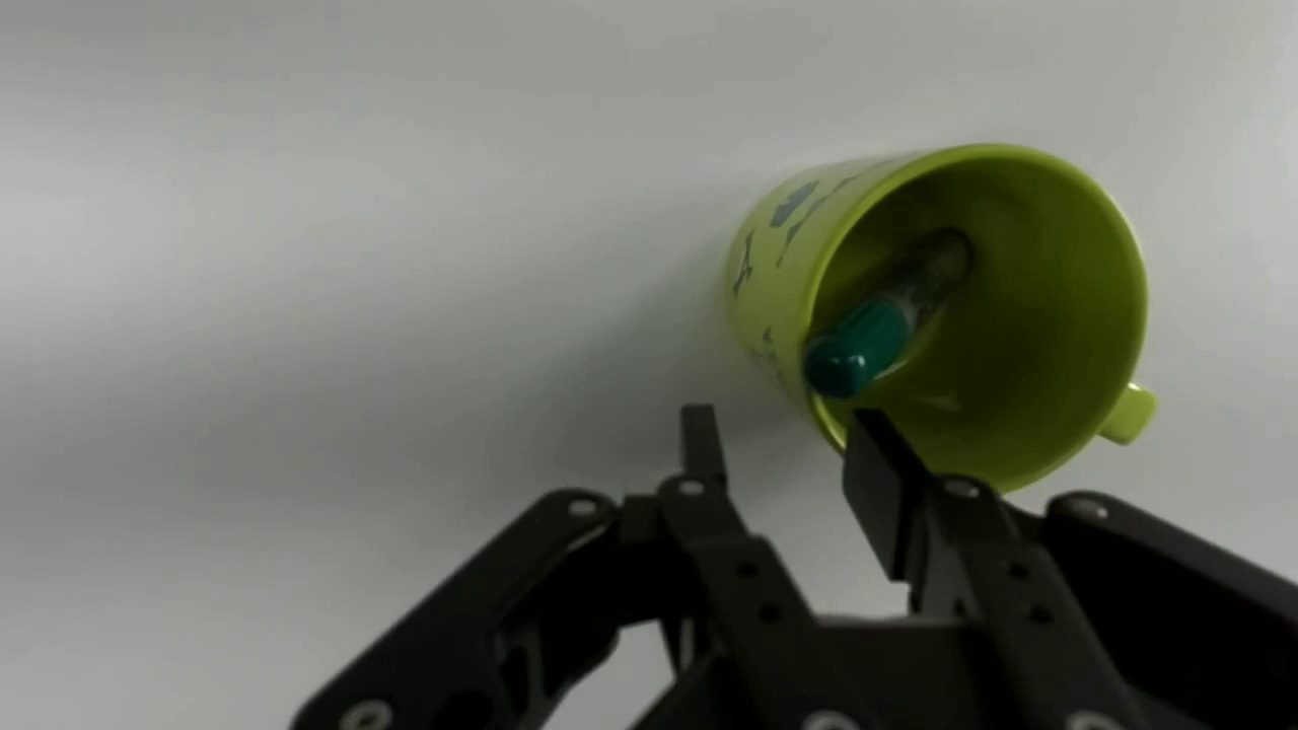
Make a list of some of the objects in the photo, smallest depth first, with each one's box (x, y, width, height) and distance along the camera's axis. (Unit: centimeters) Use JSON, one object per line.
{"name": "green marker", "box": [803, 229, 169, 169], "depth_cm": 16.2}
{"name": "green mug", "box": [725, 144, 432, 348], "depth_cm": 21.4}

